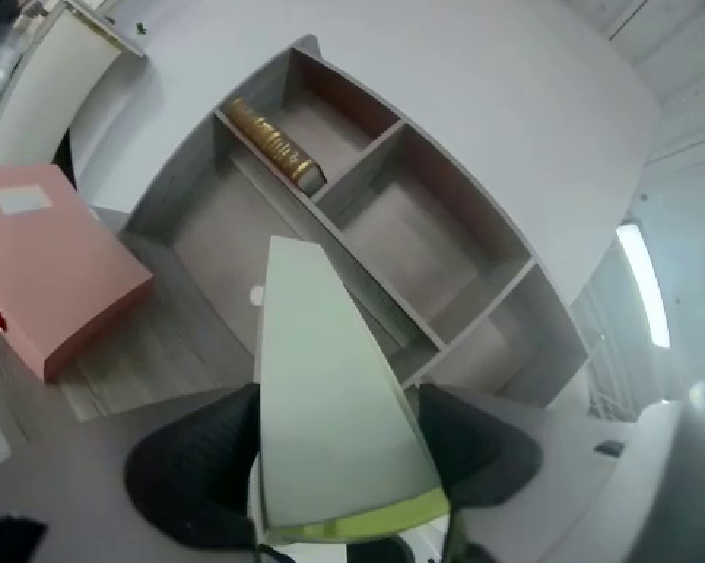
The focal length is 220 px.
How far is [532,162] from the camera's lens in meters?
0.420

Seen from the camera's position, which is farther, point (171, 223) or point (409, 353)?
point (171, 223)

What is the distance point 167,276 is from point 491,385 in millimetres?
778

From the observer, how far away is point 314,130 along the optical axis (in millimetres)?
443

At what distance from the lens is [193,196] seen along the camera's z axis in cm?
45.0

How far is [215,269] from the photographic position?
47.0 centimetres

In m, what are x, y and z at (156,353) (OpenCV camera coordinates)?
(-0.310, 0.116, 0.268)

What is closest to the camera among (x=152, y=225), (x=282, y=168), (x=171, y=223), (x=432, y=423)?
(x=432, y=423)

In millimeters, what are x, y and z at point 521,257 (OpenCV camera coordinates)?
(289, -41, 326)

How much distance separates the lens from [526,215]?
1.405 feet

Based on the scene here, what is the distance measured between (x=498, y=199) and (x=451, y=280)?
220 mm

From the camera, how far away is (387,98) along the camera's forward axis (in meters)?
0.438

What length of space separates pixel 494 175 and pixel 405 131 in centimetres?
25.4

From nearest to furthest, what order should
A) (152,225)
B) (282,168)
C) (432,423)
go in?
1. (432,423)
2. (282,168)
3. (152,225)

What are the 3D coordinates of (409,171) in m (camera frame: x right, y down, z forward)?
(0.121, -0.232, 0.430)

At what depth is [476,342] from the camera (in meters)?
0.441

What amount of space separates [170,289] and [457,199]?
0.604 m

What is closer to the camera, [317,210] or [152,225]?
[317,210]

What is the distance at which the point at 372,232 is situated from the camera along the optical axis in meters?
0.448

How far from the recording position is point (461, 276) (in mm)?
438

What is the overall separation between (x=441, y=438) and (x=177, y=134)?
0.856 meters

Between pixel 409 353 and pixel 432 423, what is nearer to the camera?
pixel 432 423

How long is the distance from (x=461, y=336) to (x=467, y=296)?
0.111m
